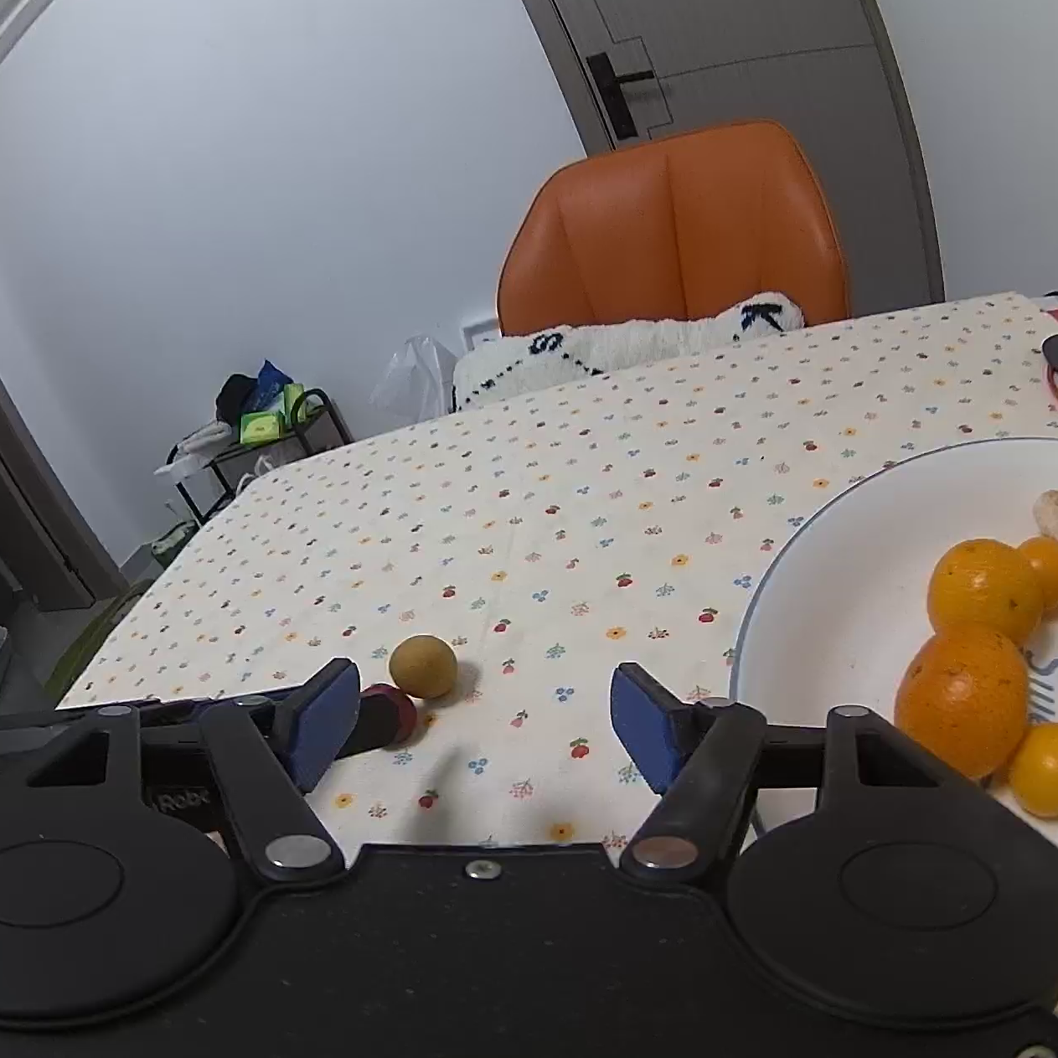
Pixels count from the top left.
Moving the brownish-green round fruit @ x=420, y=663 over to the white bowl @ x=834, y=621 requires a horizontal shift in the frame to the right.
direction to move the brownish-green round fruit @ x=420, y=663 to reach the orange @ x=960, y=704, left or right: right
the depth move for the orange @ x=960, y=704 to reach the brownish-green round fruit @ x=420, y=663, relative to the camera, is farther
